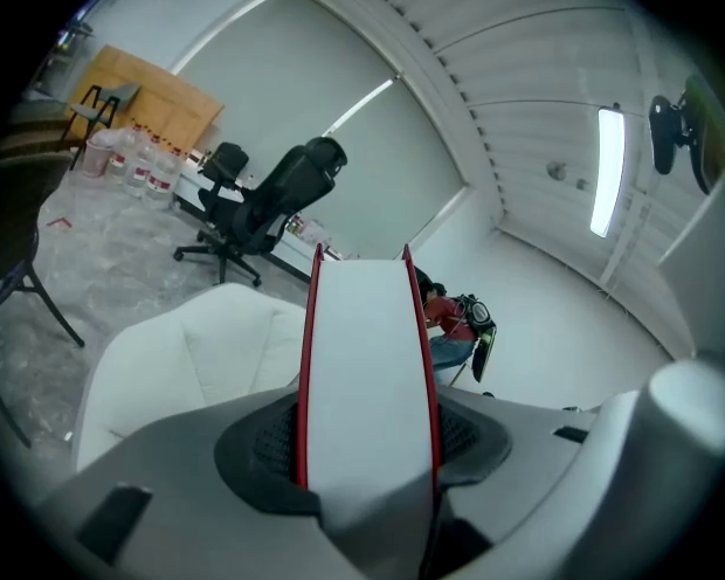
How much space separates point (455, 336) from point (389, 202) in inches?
67.93

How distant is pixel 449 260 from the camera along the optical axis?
2.633m

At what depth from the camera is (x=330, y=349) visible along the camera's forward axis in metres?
0.091

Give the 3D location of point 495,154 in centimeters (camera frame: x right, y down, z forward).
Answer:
(173.2, -178.6, 165.8)

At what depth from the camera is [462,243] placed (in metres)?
2.557

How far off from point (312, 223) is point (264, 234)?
950 mm

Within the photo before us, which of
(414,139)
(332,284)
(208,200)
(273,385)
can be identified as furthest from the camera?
(414,139)

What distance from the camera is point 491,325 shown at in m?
1.161

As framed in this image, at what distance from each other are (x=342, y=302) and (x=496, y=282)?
3024mm

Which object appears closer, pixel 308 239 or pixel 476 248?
pixel 308 239

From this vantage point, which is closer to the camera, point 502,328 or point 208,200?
point 208,200

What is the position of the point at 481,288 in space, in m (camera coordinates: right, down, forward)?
(1.843, -0.032, 2.446)

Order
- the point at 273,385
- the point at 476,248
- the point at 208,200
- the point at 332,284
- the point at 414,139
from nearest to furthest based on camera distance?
the point at 332,284 < the point at 273,385 < the point at 208,200 < the point at 414,139 < the point at 476,248

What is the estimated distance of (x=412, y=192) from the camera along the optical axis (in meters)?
2.102

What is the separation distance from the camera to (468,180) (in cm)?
214.1

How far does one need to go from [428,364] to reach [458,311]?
58.54 inches

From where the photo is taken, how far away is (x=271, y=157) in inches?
56.67

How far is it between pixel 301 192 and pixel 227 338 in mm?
930

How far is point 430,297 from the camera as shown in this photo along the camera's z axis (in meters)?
1.684

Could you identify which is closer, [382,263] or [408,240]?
[382,263]

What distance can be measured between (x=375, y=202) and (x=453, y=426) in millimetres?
2283

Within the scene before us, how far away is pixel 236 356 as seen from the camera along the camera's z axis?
38.4 cm

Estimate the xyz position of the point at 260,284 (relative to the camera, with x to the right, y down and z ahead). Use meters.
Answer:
(-0.871, -0.047, 1.390)
